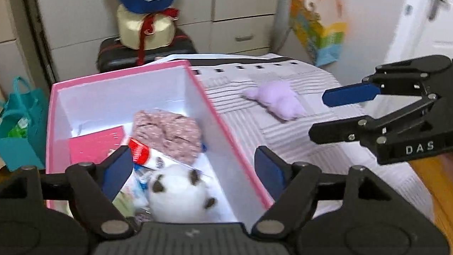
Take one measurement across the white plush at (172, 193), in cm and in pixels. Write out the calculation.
Actual size ~ 7.1 cm
Opposite edges: (147, 193), (210, 193)
Size in pixels = 210 - 147 = 63 px
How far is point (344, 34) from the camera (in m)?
0.800
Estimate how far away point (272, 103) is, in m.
0.457
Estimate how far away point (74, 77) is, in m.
1.065
